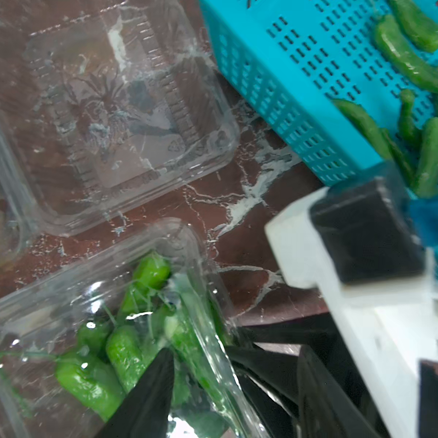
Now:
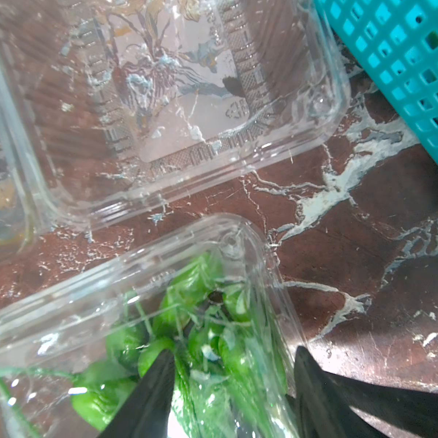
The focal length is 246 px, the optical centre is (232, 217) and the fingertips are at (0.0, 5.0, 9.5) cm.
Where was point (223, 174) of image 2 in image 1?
[164, 188]
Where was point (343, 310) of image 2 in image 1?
[268, 283]
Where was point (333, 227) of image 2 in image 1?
[253, 223]
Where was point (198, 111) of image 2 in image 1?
[147, 148]
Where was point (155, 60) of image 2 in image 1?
[110, 113]
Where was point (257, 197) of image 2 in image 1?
[196, 207]
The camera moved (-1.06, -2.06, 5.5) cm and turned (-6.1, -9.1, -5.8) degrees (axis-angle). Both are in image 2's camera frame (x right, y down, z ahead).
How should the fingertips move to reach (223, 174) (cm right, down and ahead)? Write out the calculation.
Same point in image 1: (164, 188)
Lens distortion: small, but non-square pixels can throw off triangulation
Depth by eye ~ 15.6 cm
Right of the camera ~ -0.6 cm
Down from the camera ~ -2.5 cm
From the fingertips = (right, down, depth) - fingertips = (-0.6, -2.5, 15.6) - (0.0, 5.0, 9.5) = (-0.6, -7.5, 6.1) cm
Between the fingers? no
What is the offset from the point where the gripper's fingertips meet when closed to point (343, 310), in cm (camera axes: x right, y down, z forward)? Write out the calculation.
Same point in image 1: (268, 283)
Lens distortion: small
Without the rotation = (268, 283) rotated by (6.1, 9.1, 5.8) degrees = (302, 263)
Shift in y = 263 - 310 = -47 px
Pixels from centre = 263 - 217 = 46 px
Depth = (focal length * move down - pixels from centre * move ahead) / shift = (246 * (-2.06) - 46 * 5.5) / (-47) = (-506.76 - 253) / (-47) = -759.76 / (-47) = 16.2 cm
Right of the camera ~ 7.3 cm
Down from the camera ~ 5.7 cm
From the fingertips = (right, down, depth) - fingertips = (7.3, 5.7, 16.2) - (0.0, 5.0, 9.5) = (7.3, 0.7, 6.7) cm
Between the fingers? no
